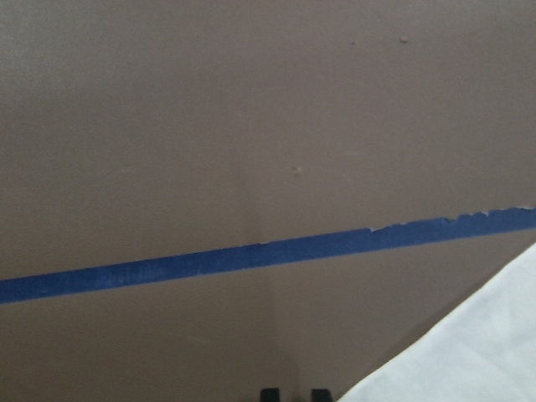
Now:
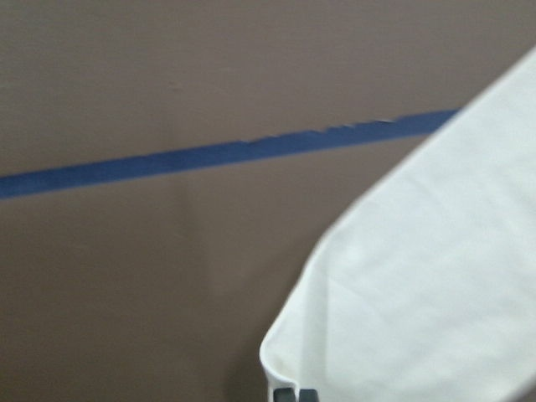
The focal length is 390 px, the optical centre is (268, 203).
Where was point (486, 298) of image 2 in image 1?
out of view
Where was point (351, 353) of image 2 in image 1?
out of view
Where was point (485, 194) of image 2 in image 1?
out of view
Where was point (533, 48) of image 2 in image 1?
out of view
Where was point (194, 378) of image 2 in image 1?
out of view
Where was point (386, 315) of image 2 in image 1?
out of view
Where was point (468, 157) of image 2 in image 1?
out of view
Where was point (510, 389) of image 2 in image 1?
out of view
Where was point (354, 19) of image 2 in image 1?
out of view
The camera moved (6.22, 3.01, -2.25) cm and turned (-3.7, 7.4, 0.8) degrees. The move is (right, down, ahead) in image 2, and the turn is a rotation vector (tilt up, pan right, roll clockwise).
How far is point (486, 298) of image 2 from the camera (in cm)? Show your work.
Same point in image 1: out of view, so can't triangulate
Depth by eye ≈ 20.7 cm
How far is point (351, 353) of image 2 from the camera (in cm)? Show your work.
Same point in image 1: out of view, so can't triangulate
Depth by eye ≈ 19.4 cm
